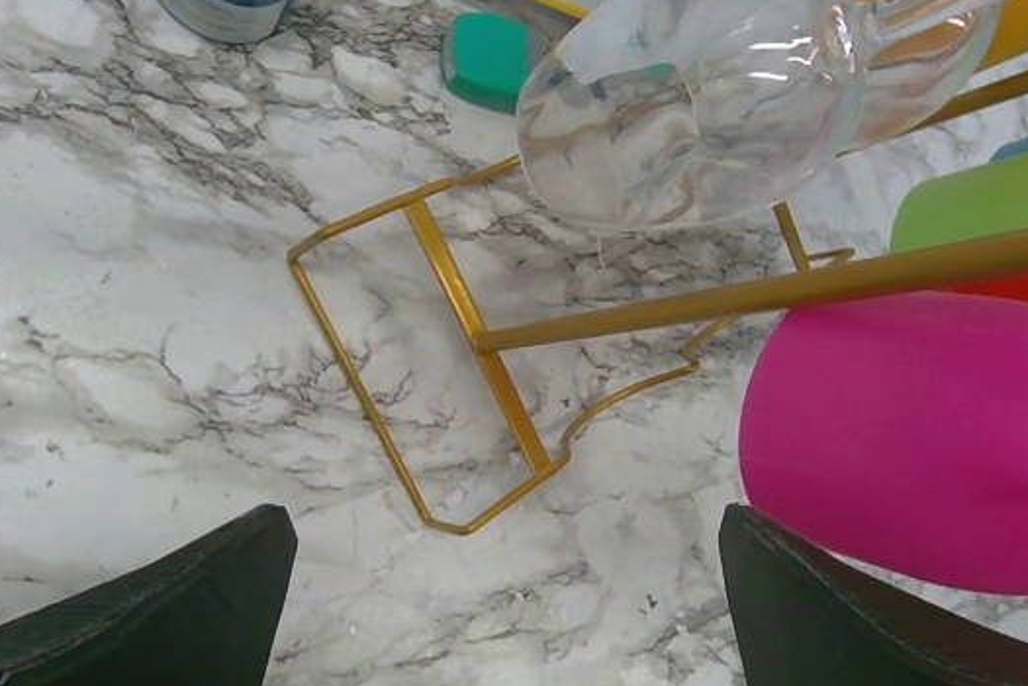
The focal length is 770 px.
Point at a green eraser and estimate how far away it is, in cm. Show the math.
Pixel: (488, 53)
Edge pixels: (467, 100), (508, 18)
Apparent size = sqrt((508 - 467)**2 + (100 - 18)**2) = 92 px
Actual size ~ 4.9 cm
Depth = focal length * actual size / apparent size = 770 * 4.9 / 92 = 41.0 cm
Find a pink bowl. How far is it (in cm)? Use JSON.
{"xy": [950, 440], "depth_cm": 18.3}
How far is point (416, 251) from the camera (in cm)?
40.3
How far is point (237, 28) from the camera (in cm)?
34.2
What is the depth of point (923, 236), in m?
0.317
